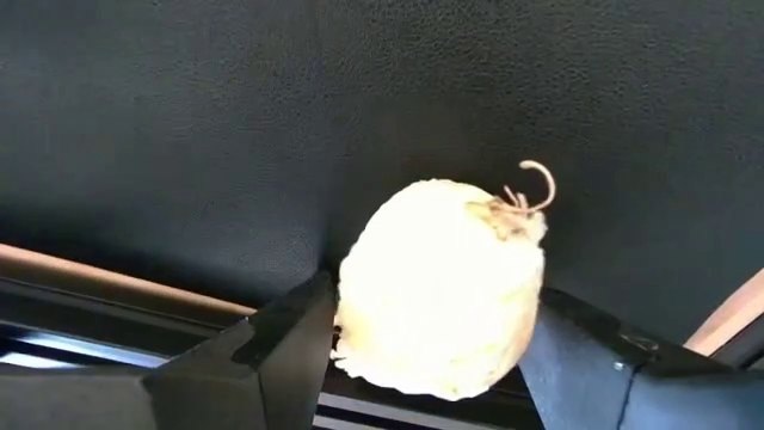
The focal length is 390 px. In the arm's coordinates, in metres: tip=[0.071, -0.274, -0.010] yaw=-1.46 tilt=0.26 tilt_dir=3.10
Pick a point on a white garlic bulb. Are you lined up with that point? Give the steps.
White garlic bulb: pixel (436, 287)
Going straight down, the gripper lands at: (421, 286)
Offset right in the picture ≈ 0.002 m
Offset up in the picture ≈ 0.018 m
Picture right, in the arm's axes = (cos(yaw), sin(yaw)) = (cos(-1.46), sin(-1.46)) = (0.111, -0.994)
Picture up, in the arm's axes = (-sin(yaw), cos(yaw)) = (0.994, 0.111)
Move = offset right * picture right + offset up * picture up = 0.002 * (0.111, -0.994) + 0.018 * (0.994, 0.111) = (0.018, 0.000) m
Goal = tip + move = (0.071, -0.274) + (0.018, 0.000) = (0.089, -0.274) m
Distance to move = sqrt(0.018^2 + 0.000^2) = 0.018 m
Lined up (within 0.02 m)? 0.018 < 0.02, so yes
